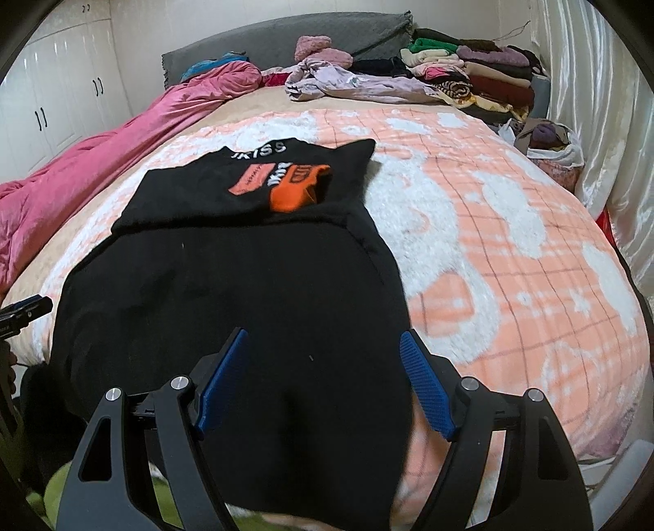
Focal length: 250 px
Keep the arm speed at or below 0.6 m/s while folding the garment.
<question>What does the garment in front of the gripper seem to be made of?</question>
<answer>Soft fabric, perhaps cotton</answer>
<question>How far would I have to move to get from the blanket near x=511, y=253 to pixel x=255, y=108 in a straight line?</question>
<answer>Around 96.1 cm.</answer>
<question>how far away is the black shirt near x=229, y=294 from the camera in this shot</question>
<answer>Around 18.9 cm.</answer>
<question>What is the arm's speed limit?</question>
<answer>The arm's speed limit is 0.6 m/s.</answer>
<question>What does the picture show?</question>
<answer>A gripper with blue pads is held over a partly folded black garment on a bed, with a pink quilt and a pile of clothes nearby.</answer>
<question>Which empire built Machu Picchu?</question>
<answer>The Inca Empire</answer>
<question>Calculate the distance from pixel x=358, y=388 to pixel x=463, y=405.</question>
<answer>Around 8.6 cm.</answer>
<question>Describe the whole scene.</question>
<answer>A black garment with white and orange printing lies partly folded on a bed with a peach and white patterned cover. A pink quilt is bunched along the left side, and a stack of folded clothes sits at the far right. White cabinets stand at the back left, shiny pale curtains hang on the right, and two dark gripper jaws with blue pads reach in from below.</answer>
